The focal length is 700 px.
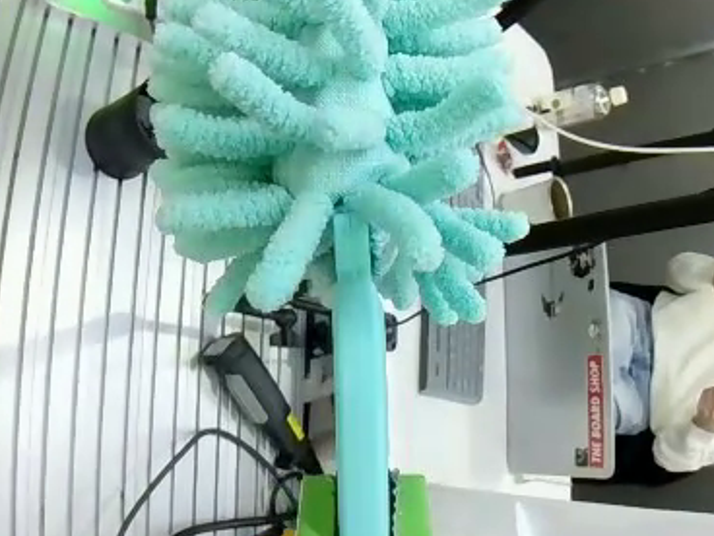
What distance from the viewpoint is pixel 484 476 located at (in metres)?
0.960

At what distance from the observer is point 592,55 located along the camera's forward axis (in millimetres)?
2698

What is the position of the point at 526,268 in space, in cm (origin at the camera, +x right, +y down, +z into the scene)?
(25.3, -0.1, 102.9)

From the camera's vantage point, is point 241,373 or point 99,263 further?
point 241,373

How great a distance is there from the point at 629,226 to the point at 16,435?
537 mm

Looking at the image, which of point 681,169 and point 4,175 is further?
point 681,169

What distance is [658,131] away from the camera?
2459 millimetres

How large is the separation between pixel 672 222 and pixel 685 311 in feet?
4.506

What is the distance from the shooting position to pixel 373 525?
0.386ft

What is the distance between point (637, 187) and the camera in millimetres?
2479

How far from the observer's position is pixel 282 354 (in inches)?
32.34

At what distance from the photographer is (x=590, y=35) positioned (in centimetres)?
272.1

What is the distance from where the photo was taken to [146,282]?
2.360ft

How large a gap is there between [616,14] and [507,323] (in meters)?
2.146

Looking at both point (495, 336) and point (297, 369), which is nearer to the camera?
point (297, 369)

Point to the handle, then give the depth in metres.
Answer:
(363, 430), 0.123 metres

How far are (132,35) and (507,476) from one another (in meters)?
0.792

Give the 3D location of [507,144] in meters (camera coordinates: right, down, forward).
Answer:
(0.254, -0.210, 1.163)
